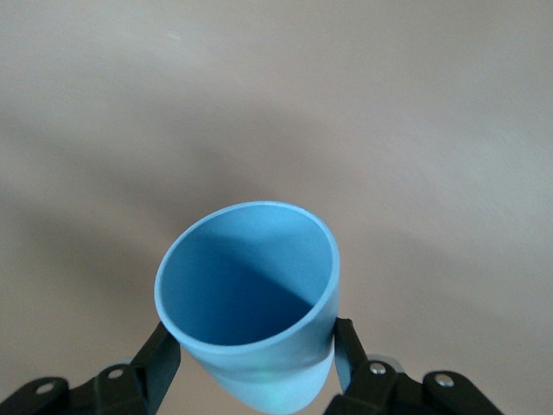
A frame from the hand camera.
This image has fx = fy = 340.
How far from the camera would you say the spot at pixel (270, 335) is (centimetres)? -> Approx. 20.7 cm.
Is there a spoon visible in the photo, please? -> No
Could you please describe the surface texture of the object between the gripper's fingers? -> Smooth and plain
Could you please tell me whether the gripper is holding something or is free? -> Holding something
Say the depth of the spot at pixel (90, 268). I need it in centimetres. -> Approx. 37.6 cm.
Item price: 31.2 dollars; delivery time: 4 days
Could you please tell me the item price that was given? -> The item price given is 31.2 dollars.
the depth at the spot at pixel (306, 188) (centimetres)? -> Approx. 31.1 cm.
Which object has the greater depth, the cup at (251, 297) or the spot at pixel (498, 145)? -> The spot at pixel (498, 145).
